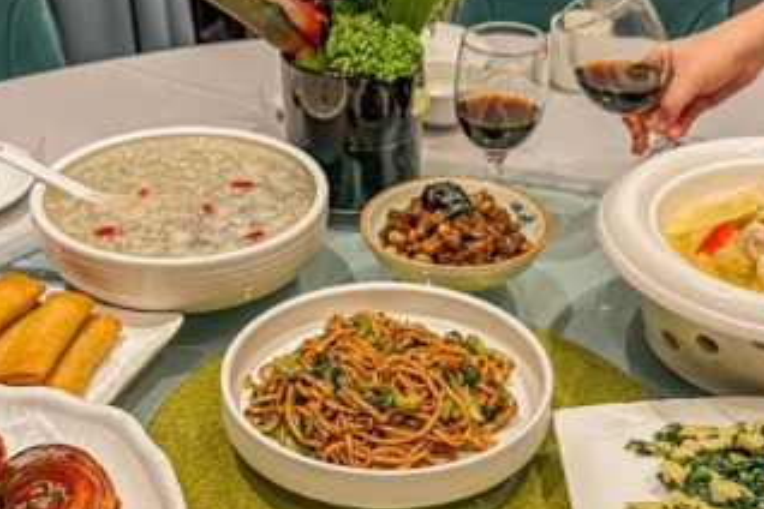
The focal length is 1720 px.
Of the two, the stir-fried noodle at (383,394) and the red wine glass at (616,46), the farther is the red wine glass.
Of the flower vase at (354,130) and the white ceramic bowl at (390,483), the lower depth value goes to the white ceramic bowl.
The estimated length of the stir-fried noodle at (383,394) is 0.2 m.
